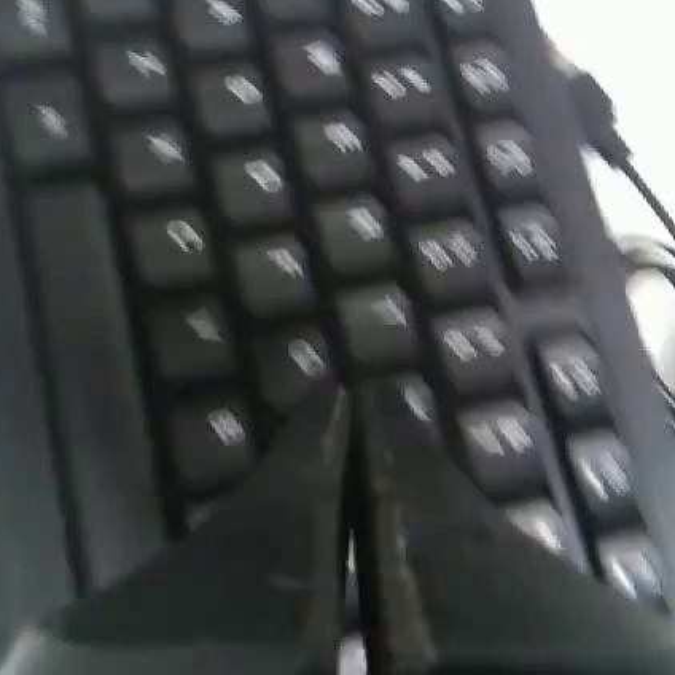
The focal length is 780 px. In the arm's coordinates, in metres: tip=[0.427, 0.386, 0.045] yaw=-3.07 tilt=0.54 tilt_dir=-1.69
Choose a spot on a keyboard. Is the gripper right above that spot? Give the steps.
Keyboard: at (252, 156)
Spot straight below the gripper: (327, 463)
Error right in the picture ≈ -0.017 m
Error up in the picture ≈ 0.062 m
Picture right, in the arm's axes = (cos(yaw), sin(yaw)) = (cos(-3.07), sin(-3.07)) = (-0.997, -0.072)
Picture up, in the arm's axes = (-sin(yaw), cos(yaw)) = (0.072, -0.997)
Move = error right × picture right + error up × picture up = -0.017 × (-0.997, -0.072) + 0.062 × (0.072, -0.997) = (0.021, -0.061) m
New position = tip + move = (0.427, 0.386) + (0.021, -0.061) = (0.448, 0.325) m
Distance to move = √(0.021² + (-0.061)²) = 0.065 m
Lined up (within 0.02 m)? 0.065 ≥ 0.02, so no
